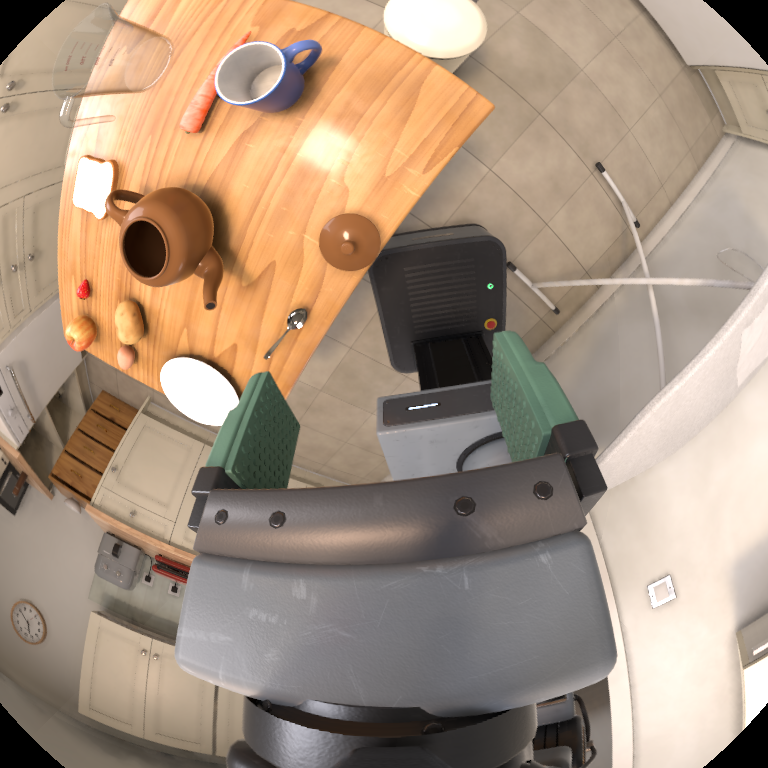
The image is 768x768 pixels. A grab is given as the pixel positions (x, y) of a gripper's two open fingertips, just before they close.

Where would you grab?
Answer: [[163, 251], [187, 293]]

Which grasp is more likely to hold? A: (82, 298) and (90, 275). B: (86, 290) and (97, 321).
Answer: A

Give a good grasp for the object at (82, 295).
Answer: [[80, 271], [91, 304]]

